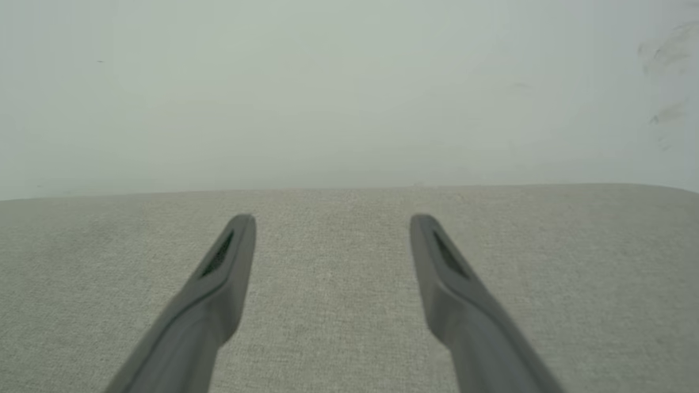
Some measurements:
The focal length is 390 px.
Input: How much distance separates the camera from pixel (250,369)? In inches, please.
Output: 10.1 inches
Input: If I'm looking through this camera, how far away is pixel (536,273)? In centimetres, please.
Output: 32.1 centimetres
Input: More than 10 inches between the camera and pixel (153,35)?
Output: yes
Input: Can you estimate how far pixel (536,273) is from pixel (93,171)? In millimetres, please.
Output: 775 millimetres
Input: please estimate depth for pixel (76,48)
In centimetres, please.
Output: 60.2 centimetres
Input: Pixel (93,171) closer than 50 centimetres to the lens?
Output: no
